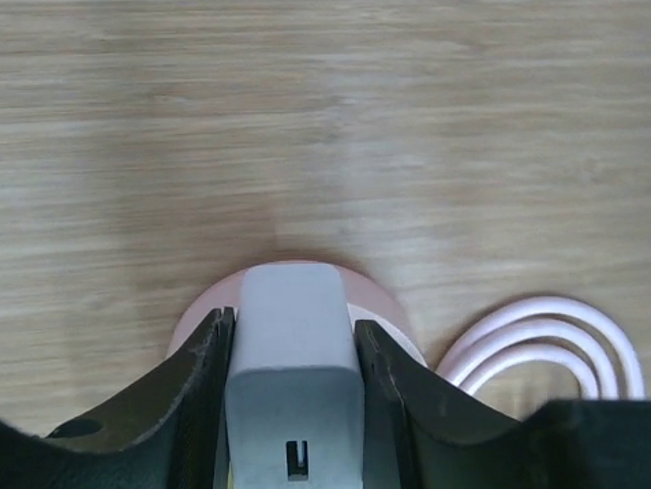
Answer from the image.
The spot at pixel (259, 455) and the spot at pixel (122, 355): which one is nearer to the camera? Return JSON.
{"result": "spot at pixel (259, 455)"}
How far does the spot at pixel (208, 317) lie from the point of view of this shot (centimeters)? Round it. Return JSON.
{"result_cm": 14}
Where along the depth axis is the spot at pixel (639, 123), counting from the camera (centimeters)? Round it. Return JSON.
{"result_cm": 22}
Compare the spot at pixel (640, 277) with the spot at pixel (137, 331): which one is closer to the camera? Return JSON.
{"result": "spot at pixel (137, 331)"}
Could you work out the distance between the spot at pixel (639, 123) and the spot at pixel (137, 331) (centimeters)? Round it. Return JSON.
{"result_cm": 21}
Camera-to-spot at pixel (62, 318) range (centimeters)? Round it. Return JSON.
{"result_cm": 19}
